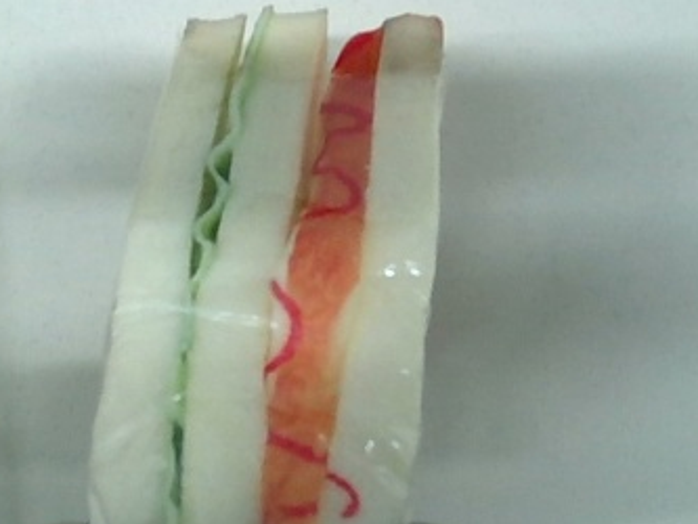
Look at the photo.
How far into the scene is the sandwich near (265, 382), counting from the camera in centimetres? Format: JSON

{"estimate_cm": 11.4}

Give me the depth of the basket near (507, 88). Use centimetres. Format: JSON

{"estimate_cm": null}

